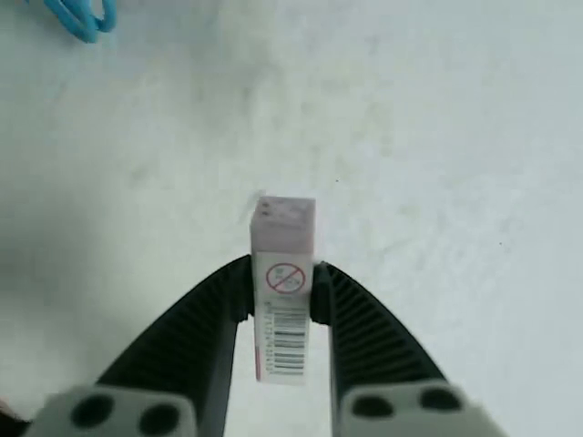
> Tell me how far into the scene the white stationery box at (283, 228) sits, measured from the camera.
118 millimeters
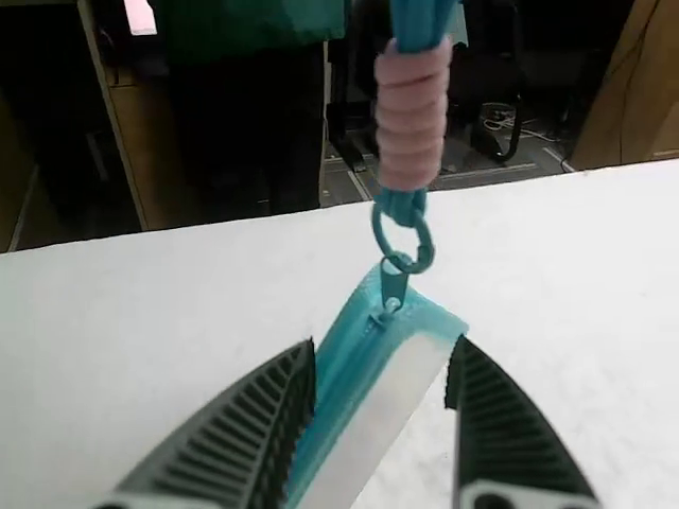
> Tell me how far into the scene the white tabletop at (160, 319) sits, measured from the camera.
420 millimeters
